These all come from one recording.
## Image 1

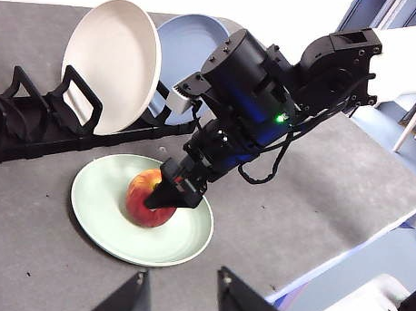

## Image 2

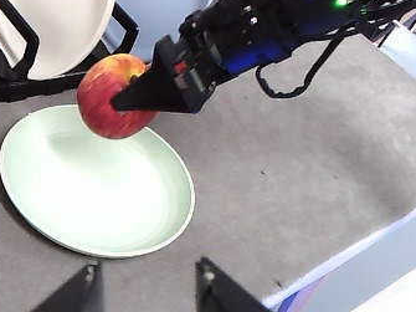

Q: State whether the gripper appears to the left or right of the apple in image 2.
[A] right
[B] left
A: A
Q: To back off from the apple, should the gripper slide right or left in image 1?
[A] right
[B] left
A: A
